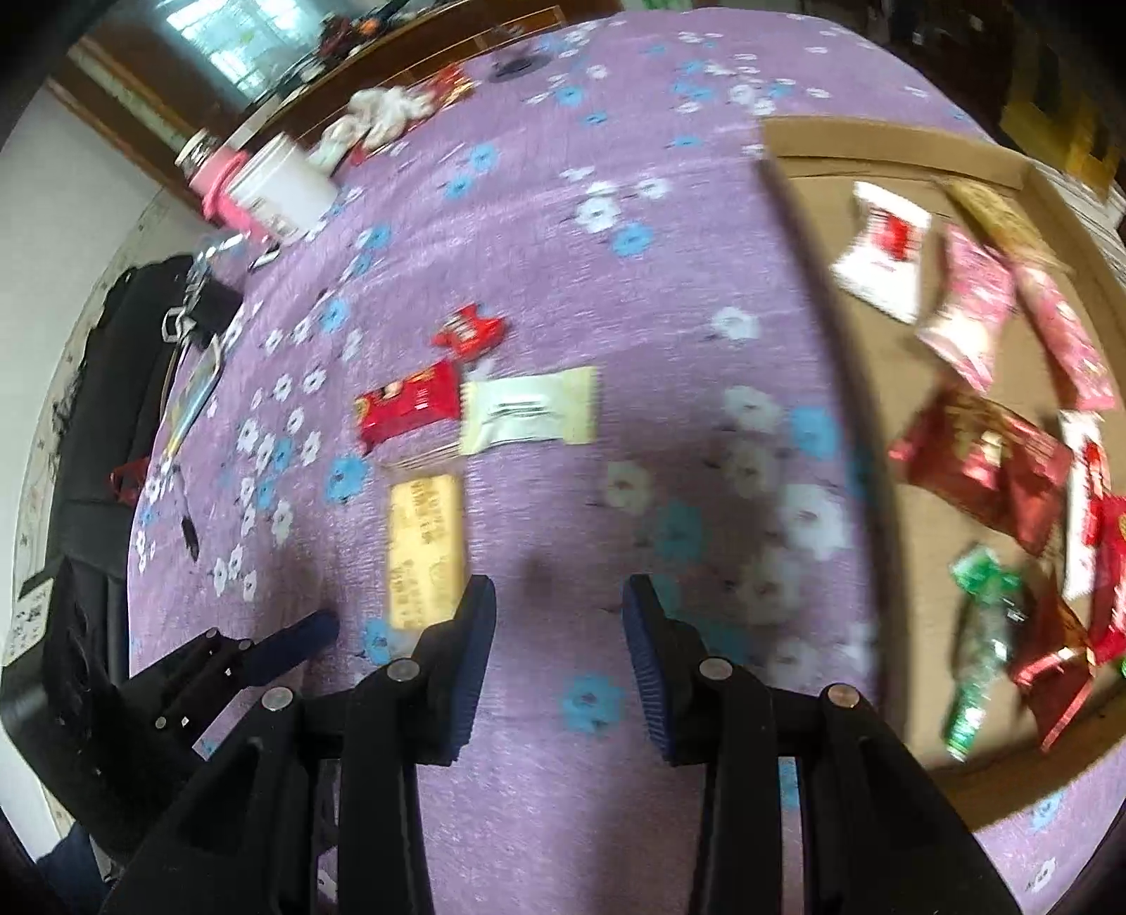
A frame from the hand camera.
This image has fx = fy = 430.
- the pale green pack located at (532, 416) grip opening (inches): 1
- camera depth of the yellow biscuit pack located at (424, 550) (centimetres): 17
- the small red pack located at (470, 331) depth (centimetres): 19
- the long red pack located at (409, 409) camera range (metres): 0.19
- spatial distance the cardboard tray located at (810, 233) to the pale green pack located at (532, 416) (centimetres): 16
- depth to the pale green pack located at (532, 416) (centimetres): 16
